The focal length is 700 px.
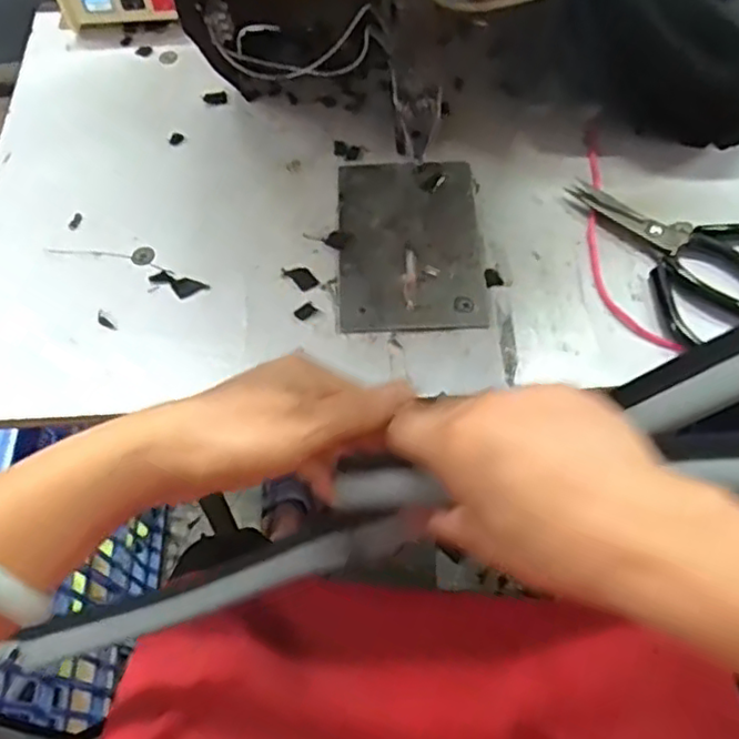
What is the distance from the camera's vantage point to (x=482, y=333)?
1.401 ft

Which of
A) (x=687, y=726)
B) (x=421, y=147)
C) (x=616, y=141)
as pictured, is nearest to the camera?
(x=421, y=147)

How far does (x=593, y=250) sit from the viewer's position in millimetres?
454

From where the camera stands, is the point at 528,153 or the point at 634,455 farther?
the point at 528,153

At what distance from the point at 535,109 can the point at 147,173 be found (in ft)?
0.96

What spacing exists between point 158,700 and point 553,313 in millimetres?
370

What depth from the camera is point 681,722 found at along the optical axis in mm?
455

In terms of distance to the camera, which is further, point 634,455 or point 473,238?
point 473,238

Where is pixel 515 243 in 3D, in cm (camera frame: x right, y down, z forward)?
(9.6, -8.3, 45.9)

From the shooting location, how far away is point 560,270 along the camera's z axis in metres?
0.45

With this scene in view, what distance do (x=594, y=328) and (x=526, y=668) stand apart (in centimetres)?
26.9

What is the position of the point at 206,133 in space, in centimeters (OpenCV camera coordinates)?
(-12.2, -17.7, 52.3)

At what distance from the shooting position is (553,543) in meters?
0.25

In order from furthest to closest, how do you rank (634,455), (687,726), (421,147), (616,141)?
1. (616,141)
2. (687,726)
3. (421,147)
4. (634,455)

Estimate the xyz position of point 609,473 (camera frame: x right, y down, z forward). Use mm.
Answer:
(89, 38, 257)

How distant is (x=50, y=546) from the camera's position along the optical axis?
273 mm

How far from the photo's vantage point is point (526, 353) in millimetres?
420

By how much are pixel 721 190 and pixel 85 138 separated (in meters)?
0.46

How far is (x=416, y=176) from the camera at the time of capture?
1.604 feet

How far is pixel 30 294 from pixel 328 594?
32.2cm

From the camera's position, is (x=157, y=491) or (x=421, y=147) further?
(x=421, y=147)

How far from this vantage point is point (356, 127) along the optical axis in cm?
52.2

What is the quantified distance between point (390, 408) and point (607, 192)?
10.12 inches
